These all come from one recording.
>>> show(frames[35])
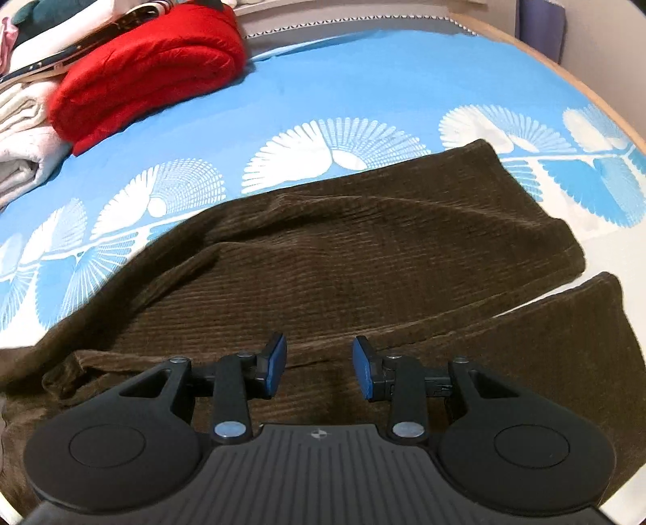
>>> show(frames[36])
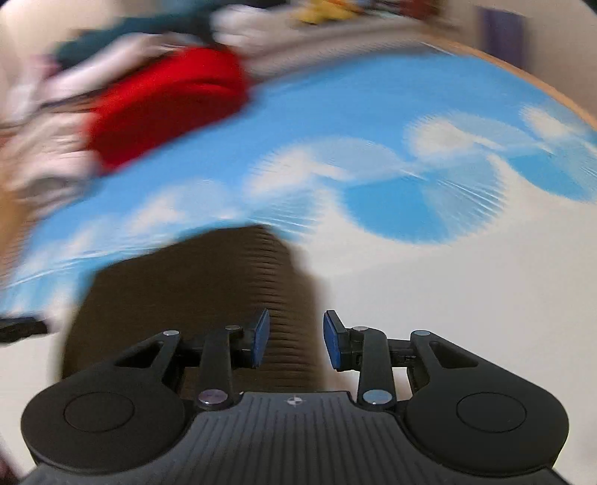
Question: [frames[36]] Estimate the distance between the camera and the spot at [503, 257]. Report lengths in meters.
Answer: 0.253

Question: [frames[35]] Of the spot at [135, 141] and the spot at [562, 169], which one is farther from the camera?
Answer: spot at [135, 141]

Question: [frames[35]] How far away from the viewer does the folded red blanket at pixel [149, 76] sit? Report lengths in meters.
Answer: 0.505

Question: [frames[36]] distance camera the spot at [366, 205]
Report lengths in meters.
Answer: 0.362

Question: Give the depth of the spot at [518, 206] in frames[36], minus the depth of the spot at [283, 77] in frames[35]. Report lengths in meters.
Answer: -0.287

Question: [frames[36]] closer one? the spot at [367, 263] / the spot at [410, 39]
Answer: spot at [367, 263]

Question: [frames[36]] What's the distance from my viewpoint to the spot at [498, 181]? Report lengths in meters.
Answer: 0.319

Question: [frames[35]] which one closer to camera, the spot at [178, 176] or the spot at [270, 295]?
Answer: spot at [270, 295]

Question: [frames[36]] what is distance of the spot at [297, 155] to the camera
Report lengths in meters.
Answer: 0.489

